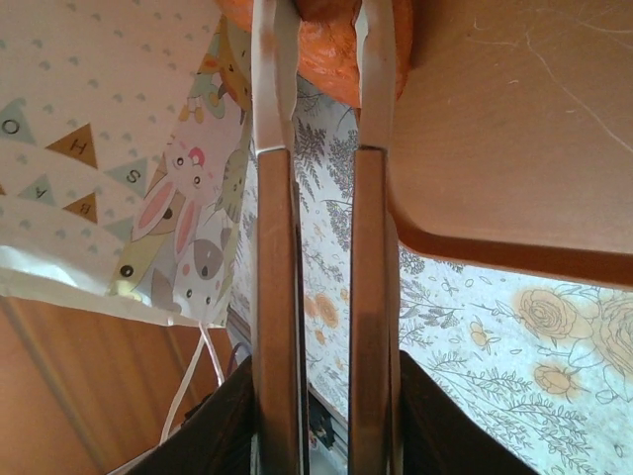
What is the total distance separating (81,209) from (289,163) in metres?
0.12

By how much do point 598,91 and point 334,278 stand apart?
25.8cm

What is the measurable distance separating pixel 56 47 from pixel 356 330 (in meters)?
0.16

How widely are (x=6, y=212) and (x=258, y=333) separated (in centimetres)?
12.9

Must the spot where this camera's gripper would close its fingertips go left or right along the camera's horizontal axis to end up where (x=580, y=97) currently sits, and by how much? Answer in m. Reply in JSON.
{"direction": "right", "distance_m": 0.096}

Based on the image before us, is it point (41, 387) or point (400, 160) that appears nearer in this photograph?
point (400, 160)

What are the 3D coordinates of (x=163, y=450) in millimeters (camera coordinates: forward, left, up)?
(54, 22, -30)

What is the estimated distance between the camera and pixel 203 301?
0.21 m

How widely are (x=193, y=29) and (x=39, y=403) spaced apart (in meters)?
0.77

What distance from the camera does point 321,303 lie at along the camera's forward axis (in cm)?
40.6

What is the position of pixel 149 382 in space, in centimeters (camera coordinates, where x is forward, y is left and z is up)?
(78.9, 34.7, -29.1)

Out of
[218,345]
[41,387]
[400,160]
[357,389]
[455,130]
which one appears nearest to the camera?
[357,389]

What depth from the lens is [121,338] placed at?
28.79 inches

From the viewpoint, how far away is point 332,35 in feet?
0.40

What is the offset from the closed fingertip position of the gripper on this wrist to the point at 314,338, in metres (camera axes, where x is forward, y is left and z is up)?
(0.366, 0.007, -0.085)

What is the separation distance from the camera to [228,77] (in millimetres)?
194

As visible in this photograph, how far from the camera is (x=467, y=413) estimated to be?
10.62 inches

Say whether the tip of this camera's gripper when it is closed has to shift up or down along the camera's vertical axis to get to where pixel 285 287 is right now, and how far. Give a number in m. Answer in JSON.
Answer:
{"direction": "up", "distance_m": 0.023}

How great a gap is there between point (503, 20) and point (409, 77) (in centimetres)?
5.6

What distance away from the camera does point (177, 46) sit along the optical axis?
17.2 cm

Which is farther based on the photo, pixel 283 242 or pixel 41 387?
pixel 41 387

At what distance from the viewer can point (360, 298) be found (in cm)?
7.5

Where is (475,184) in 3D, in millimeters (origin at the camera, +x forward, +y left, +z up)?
(194, -80, 29)

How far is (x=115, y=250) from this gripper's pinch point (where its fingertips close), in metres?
0.12

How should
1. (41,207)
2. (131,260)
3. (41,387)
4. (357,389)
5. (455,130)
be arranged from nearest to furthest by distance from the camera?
1. (357,389)
2. (41,207)
3. (131,260)
4. (455,130)
5. (41,387)

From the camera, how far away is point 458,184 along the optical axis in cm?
20.3

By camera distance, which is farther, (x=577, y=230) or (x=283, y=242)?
(x=577, y=230)
